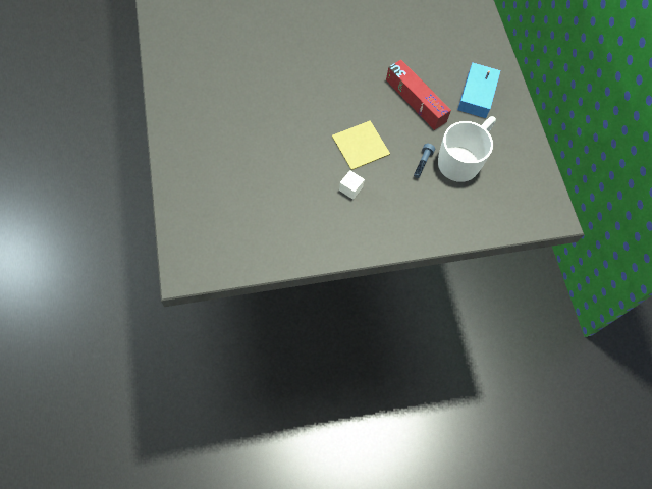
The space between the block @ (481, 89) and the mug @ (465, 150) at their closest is 28 millimetres.
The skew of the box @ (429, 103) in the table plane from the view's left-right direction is 53°.
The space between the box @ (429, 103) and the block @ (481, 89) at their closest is 31 millimetres.
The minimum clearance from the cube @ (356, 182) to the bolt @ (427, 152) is 79 millimetres.
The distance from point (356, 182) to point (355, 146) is 81 millimetres.
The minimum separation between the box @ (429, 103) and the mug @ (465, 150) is 34 millimetres.
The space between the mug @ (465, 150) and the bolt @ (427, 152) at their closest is 8 millimetres.
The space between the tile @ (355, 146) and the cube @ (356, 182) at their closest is 15 millimetres.
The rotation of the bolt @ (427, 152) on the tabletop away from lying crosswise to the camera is 66°.
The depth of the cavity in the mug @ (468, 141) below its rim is 58 millimetres.
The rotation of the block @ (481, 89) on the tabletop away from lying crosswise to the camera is 72°.
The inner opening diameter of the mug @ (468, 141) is 67 millimetres.
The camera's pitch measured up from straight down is 25°.
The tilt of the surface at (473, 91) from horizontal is 0°.
